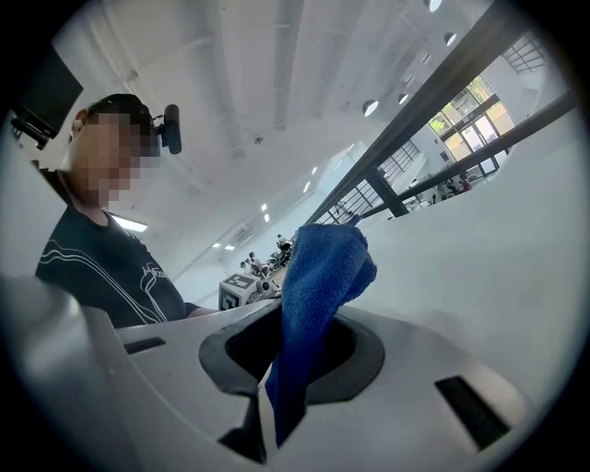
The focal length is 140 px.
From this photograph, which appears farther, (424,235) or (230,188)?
(230,188)

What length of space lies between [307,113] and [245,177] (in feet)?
9.51

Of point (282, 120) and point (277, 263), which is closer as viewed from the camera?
point (277, 263)

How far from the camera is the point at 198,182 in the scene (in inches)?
113.24

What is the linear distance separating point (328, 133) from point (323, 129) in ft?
0.74

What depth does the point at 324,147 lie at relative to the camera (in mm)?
4087

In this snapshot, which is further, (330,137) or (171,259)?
(330,137)

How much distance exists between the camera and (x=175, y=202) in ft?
8.90

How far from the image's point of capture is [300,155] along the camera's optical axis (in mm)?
3867

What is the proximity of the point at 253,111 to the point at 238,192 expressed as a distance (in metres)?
2.04

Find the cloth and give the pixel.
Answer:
(318,277)

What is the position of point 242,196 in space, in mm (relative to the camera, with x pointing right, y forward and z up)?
(-1410, 3524, 973)

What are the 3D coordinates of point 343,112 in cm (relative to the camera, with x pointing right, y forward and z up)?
(178.3, 407.1, 453.3)

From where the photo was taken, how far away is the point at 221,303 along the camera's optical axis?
0.784 feet

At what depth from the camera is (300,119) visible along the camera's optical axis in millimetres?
3671

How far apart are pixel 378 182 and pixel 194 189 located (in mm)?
3922

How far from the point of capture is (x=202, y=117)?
1804mm

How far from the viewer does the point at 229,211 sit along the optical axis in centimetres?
345.6
